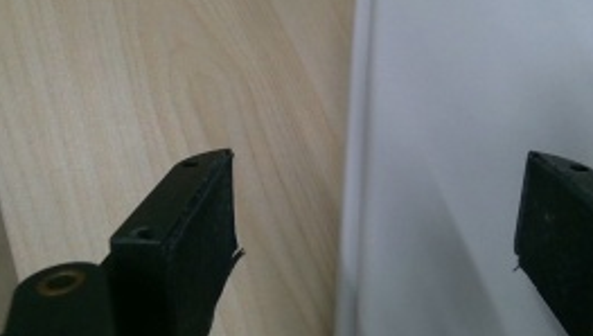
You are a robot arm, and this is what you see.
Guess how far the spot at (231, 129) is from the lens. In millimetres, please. 166 millimetres
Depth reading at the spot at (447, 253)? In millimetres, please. 125 millimetres
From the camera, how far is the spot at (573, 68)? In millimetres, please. 136 millimetres
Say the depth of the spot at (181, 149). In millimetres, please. 165 millimetres
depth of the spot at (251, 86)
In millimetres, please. 170 millimetres
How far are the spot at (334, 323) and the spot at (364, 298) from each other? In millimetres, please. 28 millimetres
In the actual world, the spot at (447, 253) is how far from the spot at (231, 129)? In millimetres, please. 81 millimetres
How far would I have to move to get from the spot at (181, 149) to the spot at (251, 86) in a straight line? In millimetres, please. 32 millimetres
